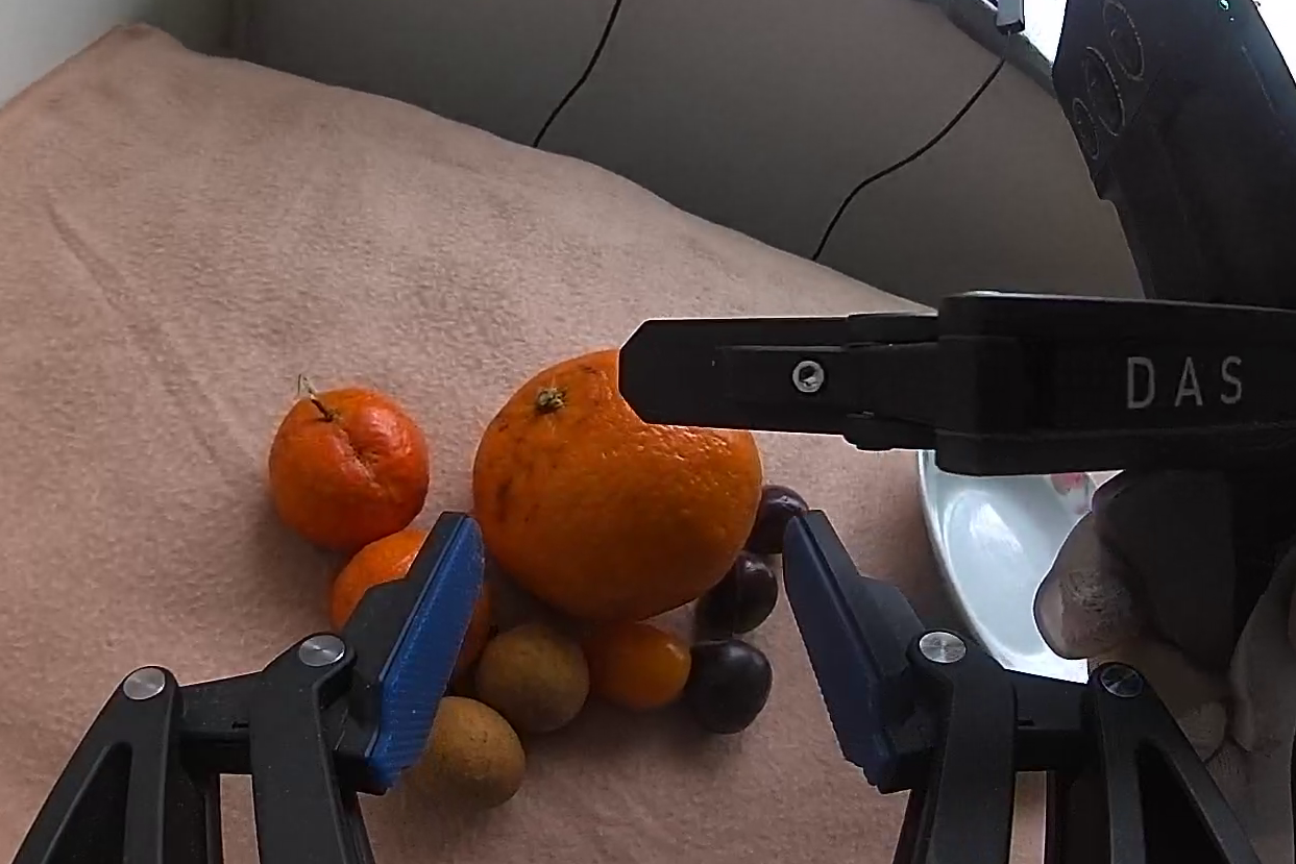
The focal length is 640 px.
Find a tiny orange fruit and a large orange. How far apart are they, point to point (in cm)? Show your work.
Tiny orange fruit: pixel (639, 665), depth ≈ 14.3 cm
Large orange: pixel (610, 514), depth ≈ 13.5 cm
Offset in the image plane ≈ 4.1 cm
Depth offset = 14.3 - 13.5 = 0.8 cm
Straight-line distance = √(offset in the image plane² + depth offset²) = √(4.1² + 0.8²) = 4.2 cm
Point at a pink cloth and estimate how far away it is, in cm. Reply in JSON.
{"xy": [136, 190], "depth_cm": 17.9}
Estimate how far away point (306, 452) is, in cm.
13.3
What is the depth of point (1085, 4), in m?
0.099
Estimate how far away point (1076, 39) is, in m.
0.115
